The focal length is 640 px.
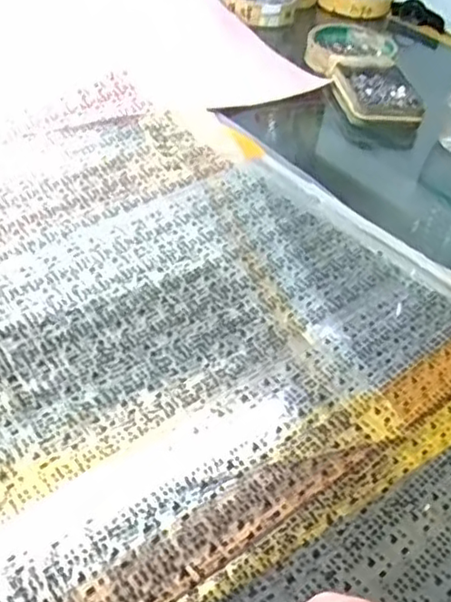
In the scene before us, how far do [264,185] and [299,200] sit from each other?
0.03 metres

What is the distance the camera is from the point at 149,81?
0.52 meters

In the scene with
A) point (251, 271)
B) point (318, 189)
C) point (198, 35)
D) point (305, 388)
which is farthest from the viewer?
point (198, 35)

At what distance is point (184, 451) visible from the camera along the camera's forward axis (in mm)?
267

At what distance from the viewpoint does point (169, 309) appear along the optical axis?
0.34 m

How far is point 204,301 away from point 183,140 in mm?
173

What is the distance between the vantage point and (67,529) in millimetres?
235

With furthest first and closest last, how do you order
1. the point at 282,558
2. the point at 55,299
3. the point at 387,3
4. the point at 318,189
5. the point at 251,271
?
the point at 387,3
the point at 318,189
the point at 251,271
the point at 55,299
the point at 282,558

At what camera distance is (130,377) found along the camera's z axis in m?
0.30

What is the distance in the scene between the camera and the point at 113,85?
1.649 feet

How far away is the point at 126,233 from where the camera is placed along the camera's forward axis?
383 mm

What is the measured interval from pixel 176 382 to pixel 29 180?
196 millimetres

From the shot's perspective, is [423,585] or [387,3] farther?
[387,3]

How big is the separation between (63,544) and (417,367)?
0.19 metres

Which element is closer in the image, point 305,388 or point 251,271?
point 305,388

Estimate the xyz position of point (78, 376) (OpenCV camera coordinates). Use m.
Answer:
(-0.068, 0.035, 0.293)

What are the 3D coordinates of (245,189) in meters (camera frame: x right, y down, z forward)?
(0.013, -0.074, 0.434)

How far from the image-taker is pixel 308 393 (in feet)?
0.98

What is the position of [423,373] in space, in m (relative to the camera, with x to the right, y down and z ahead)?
(0.099, 0.036, 0.319)

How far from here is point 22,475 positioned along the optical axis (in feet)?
0.82

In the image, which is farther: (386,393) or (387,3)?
(387,3)

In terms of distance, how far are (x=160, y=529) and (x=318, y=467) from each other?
7.3cm

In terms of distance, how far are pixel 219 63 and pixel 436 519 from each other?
0.46m
